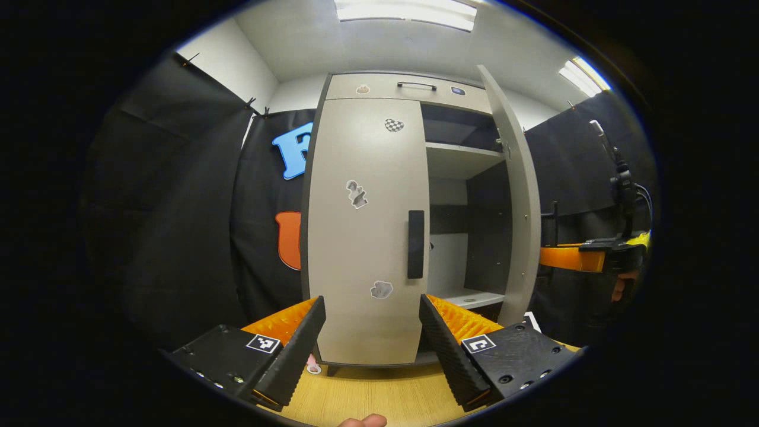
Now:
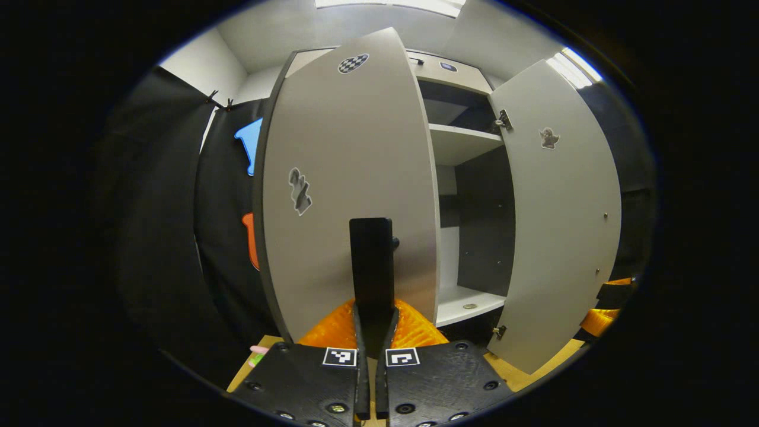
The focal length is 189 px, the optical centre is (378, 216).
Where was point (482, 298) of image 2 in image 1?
[483, 294]
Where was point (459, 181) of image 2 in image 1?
[469, 193]
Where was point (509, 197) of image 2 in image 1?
[508, 206]
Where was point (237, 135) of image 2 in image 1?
[274, 142]
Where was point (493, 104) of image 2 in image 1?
[496, 124]
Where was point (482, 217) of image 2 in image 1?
[486, 224]
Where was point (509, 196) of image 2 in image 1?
[508, 204]
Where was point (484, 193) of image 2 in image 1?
[488, 203]
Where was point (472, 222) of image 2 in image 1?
[478, 229]
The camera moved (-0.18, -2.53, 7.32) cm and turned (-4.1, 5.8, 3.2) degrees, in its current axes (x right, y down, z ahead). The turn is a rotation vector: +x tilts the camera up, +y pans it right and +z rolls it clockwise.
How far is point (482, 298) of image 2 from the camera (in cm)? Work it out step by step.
Match in image 1: (483, 294)
Lens distortion: too large to triangulate
Depth ≈ 34.4 cm
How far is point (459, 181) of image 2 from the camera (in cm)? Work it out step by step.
Match in image 1: (469, 193)
Lens distortion: too large to triangulate
Depth ≈ 43.8 cm
